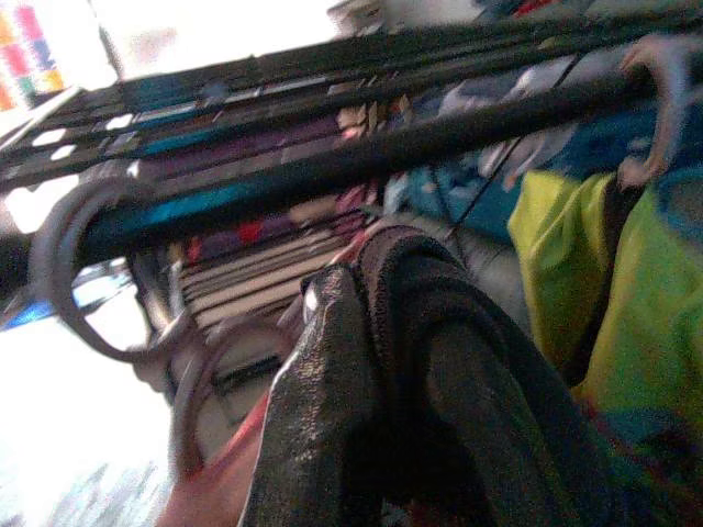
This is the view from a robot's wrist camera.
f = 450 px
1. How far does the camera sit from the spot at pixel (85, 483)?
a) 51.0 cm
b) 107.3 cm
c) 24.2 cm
b
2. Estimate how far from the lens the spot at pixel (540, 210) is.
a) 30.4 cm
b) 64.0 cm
a
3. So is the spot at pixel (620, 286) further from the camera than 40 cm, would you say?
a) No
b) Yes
a
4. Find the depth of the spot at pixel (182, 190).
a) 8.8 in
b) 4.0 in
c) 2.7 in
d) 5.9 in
d
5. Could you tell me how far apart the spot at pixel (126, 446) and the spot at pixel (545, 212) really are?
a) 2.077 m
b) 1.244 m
b
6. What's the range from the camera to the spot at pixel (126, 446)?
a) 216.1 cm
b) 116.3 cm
b
